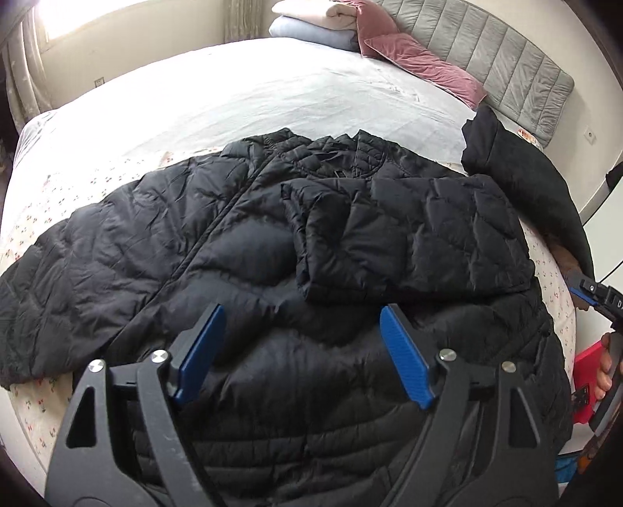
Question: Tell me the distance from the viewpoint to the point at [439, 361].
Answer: 2.7 inches.

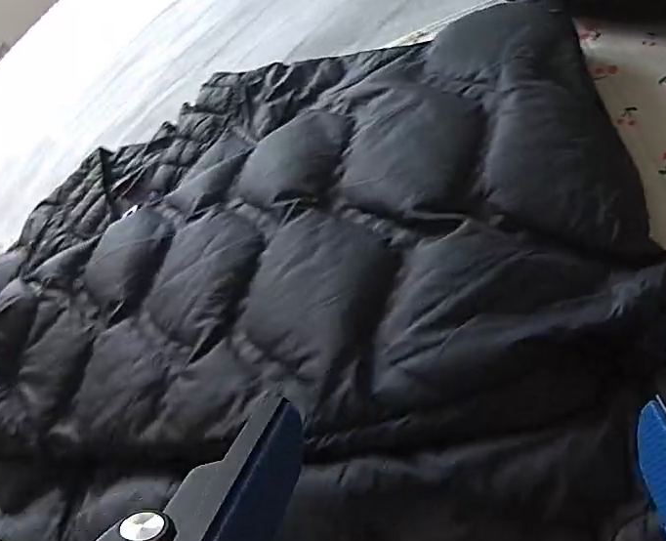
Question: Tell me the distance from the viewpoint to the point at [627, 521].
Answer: 6.4 inches.

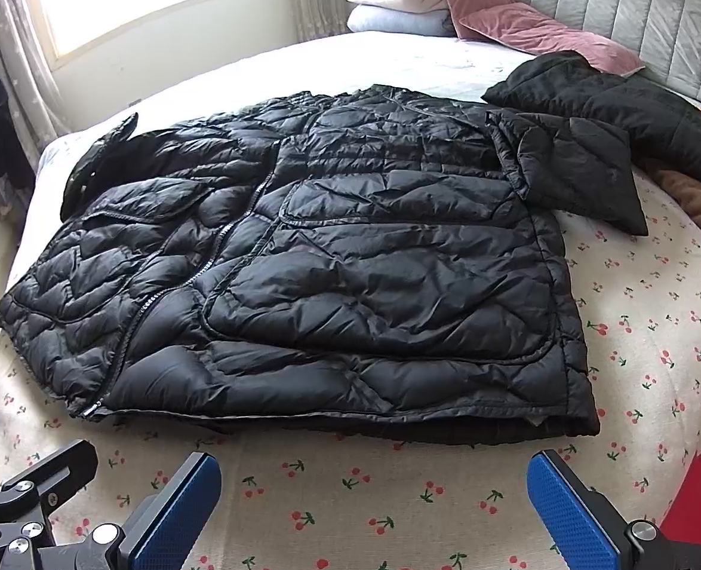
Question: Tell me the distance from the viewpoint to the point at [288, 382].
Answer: 7.3 inches.

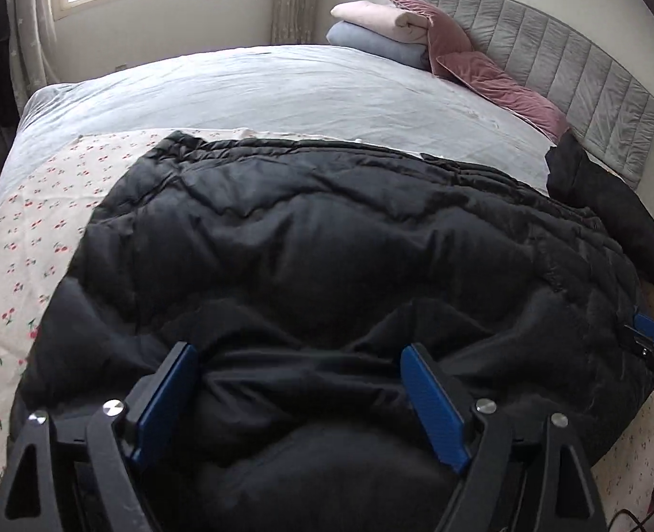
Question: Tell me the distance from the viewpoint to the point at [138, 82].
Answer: 22.1 inches.

